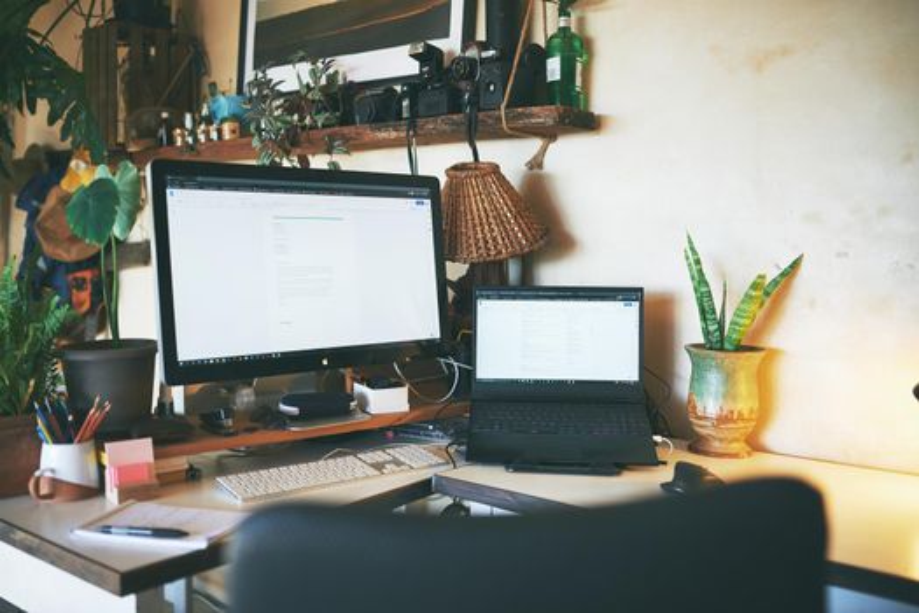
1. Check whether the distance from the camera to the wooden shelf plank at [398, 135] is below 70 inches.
no
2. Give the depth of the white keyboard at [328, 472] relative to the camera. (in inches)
87 inches
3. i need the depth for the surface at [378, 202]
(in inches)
98 inches
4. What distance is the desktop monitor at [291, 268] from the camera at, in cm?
235 centimetres
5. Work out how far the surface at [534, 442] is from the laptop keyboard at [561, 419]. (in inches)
4 inches
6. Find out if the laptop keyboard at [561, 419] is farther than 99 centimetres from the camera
yes
